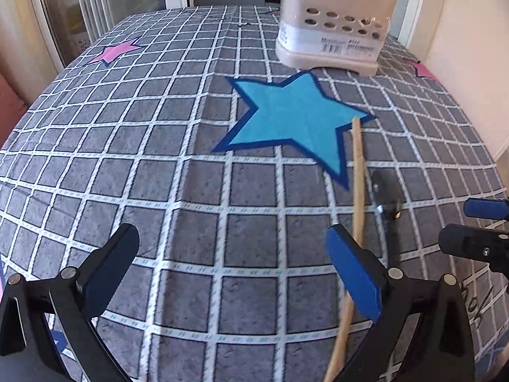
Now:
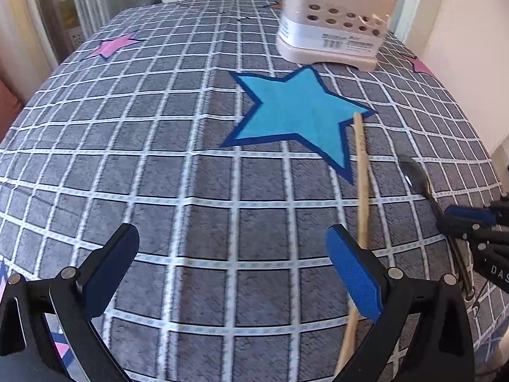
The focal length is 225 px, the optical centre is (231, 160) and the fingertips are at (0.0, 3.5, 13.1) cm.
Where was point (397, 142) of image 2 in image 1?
[397, 148]
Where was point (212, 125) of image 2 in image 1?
[206, 130]
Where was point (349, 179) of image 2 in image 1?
[345, 185]
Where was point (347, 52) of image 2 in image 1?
[347, 56]
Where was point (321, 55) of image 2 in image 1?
[320, 59]
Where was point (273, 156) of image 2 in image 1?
[266, 161]
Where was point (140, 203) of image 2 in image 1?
[131, 206]
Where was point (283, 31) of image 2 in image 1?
[282, 36]
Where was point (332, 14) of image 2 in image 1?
[331, 18]
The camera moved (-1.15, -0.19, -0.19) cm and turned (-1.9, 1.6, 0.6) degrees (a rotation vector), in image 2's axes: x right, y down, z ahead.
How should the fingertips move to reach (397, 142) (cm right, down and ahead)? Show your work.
Match in image 1: (397, 148)
Lens distortion: too large to triangulate
Depth by eye ~ 18.7 cm
Right of the camera ~ 17.3 cm
Down from the camera ~ -1.9 cm
Offset = (right, down, depth) - fingertips = (17.3, -1.9, 18.7) - (0.0, 3.5, 13.1) = (17.3, -5.4, 5.6) cm
Between the fingers? no
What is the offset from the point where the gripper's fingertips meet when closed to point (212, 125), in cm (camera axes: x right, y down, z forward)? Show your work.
Match in image 1: (206, 130)
Lens distortion: small
Corrected for the turn = (206, 130) rotated by (1.9, -1.6, -0.6) degrees = (199, 123)
Disparity in x = 199 - 212 = -13 px
Pixels from centre = 199 - 231 = -32 px
Depth = (focal length * move right - pixels from centre * move ahead) / disparity = (225 * (-1.15) - (-32) * (-0.19)) / (-13) = (-258.75 - 6.08) / (-13) = -264.83 / (-13) = 20.4 cm
Right of the camera = (x - centre x) * depth / focal length = (212 - 231) * 20.4 / 225 = -1.7 cm
Down from the camera = (y - centre y) * depth / focal length = (125 - 160) * 20.4 / 225 = -3.2 cm
Offset = (right, down, depth) - fingertips = (-1.7, -3.2, 20.4) - (0.0, 3.5, 13.1) = (-1.7, -6.7, 7.3) cm
Between the fingers? no
